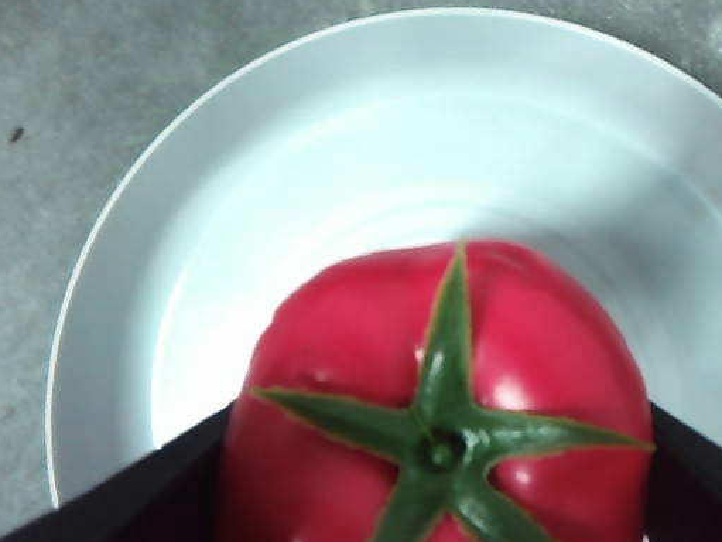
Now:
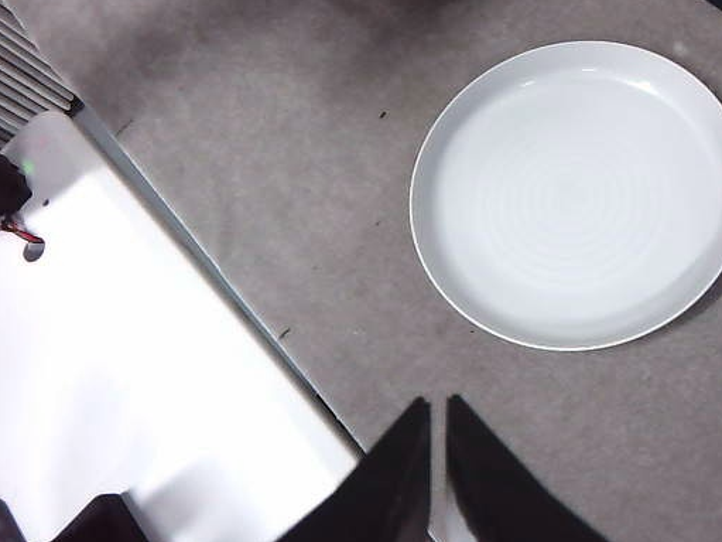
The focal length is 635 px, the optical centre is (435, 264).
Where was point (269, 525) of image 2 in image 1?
out of view
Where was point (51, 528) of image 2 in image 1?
out of view
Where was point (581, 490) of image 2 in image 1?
out of view
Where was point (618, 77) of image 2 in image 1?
[570, 105]
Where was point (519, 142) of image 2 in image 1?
[329, 251]
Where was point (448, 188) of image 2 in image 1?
[161, 358]
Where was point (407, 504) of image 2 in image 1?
on the gripper
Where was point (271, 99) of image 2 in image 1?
out of view
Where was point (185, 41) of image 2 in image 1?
out of view
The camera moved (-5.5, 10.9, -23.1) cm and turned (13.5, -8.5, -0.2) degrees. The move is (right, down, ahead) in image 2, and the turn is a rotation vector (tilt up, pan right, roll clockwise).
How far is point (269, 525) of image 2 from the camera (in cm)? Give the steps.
Same point in image 1: out of view, so can't triangulate
Depth ~ 37.0 cm
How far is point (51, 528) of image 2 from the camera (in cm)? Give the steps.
Same point in image 1: out of view, so can't triangulate
Depth ~ 41.1 cm
